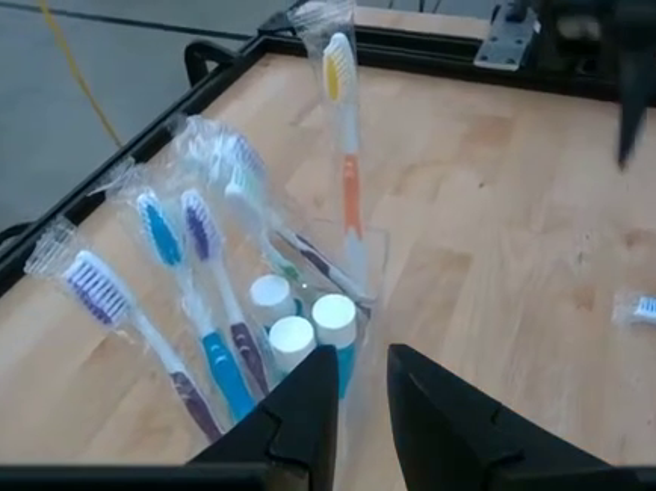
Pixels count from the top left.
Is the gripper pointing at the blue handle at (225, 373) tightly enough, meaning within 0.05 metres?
No
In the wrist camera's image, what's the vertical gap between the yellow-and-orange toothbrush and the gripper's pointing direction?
0.066 metres up
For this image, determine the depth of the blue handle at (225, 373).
0.222 metres
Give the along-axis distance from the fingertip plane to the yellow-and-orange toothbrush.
0.154 metres
